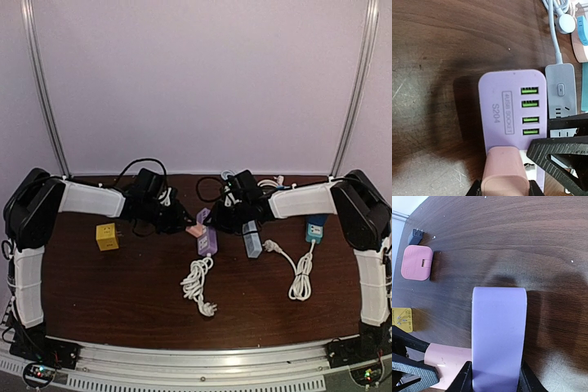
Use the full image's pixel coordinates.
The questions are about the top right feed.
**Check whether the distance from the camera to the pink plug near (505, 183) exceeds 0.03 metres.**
yes

